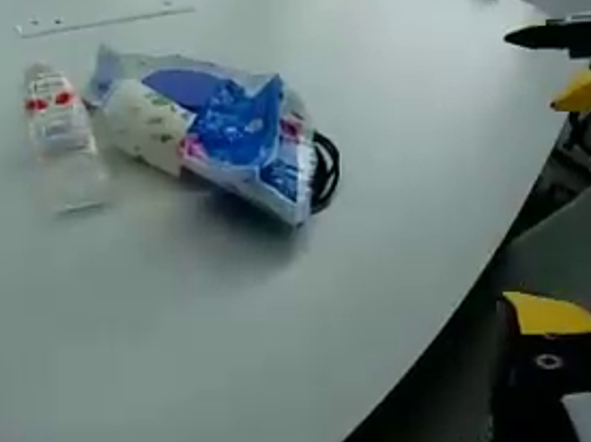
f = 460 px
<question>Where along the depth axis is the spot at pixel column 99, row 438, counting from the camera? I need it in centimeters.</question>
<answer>21 cm</answer>
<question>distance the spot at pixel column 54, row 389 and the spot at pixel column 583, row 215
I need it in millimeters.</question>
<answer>418 mm</answer>
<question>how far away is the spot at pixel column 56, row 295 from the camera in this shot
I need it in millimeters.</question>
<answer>267 mm</answer>
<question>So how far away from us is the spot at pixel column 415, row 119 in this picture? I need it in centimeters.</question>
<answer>56 cm</answer>
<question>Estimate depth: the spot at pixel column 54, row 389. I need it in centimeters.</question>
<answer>23 cm</answer>
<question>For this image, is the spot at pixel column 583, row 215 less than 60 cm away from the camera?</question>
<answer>Yes</answer>
